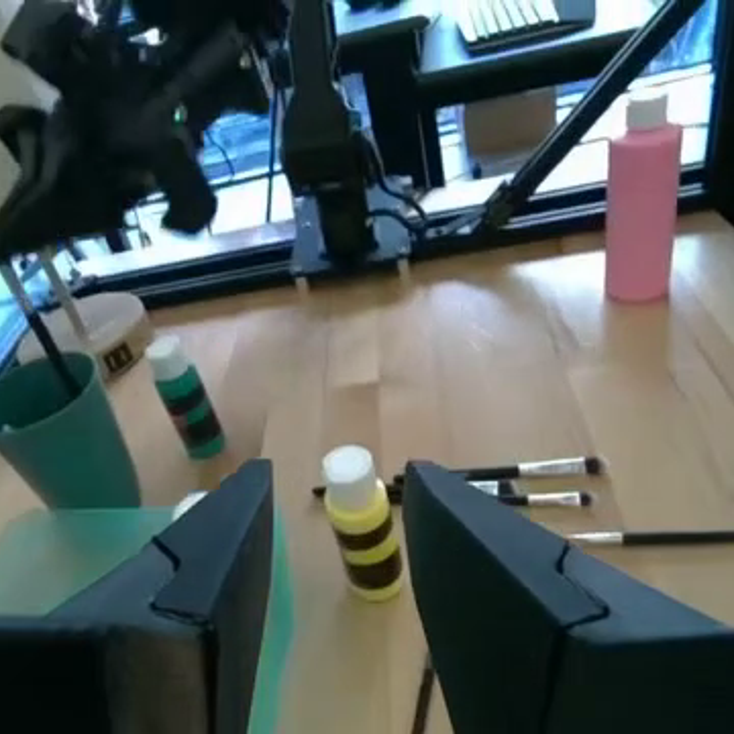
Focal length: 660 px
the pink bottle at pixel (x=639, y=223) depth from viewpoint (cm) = 50.5
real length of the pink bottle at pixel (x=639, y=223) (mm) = 165
